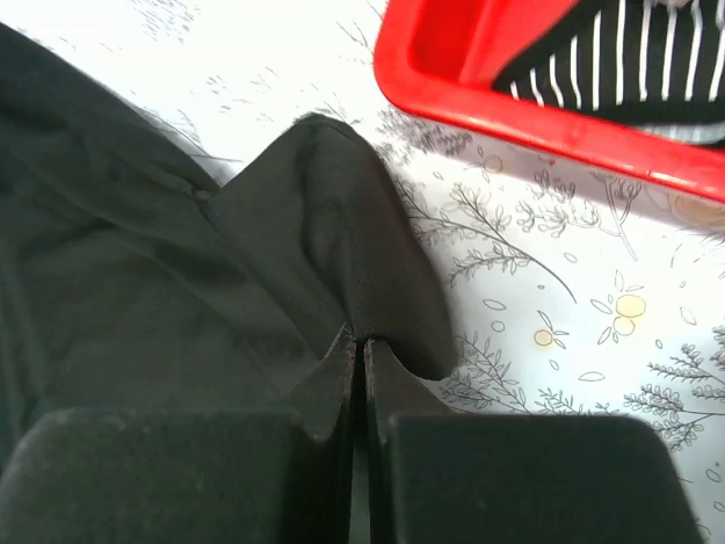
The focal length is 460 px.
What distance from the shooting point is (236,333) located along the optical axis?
0.259 meters

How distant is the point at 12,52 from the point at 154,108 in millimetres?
96

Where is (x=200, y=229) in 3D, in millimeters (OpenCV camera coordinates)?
(-90, -24, 252)

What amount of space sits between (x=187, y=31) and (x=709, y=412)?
0.340 metres

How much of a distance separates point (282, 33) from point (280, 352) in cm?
17.6

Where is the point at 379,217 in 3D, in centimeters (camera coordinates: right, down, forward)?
(0.7, -2.2, 18.5)

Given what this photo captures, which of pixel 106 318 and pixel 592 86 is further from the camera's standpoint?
pixel 106 318

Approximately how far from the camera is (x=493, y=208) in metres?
0.227

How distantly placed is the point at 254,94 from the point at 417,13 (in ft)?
0.430

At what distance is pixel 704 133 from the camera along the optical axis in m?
0.192

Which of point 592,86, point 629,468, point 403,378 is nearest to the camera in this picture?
point 629,468

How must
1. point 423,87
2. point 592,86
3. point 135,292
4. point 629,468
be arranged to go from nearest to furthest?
point 629,468 → point 423,87 → point 592,86 → point 135,292

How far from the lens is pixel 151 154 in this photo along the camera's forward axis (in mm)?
253

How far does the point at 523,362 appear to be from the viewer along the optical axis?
0.750ft

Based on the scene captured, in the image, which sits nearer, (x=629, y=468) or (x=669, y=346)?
(x=629, y=468)

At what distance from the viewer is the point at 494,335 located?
0.232 m

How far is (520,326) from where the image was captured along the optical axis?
8.97 inches

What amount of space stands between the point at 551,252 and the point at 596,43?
0.311ft

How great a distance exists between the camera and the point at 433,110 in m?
0.155

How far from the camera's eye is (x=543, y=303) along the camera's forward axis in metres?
0.224

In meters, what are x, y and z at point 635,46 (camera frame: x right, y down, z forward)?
(0.118, -0.098, 0.195)

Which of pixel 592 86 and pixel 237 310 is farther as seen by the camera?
pixel 237 310

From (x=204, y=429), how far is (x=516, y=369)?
220 mm
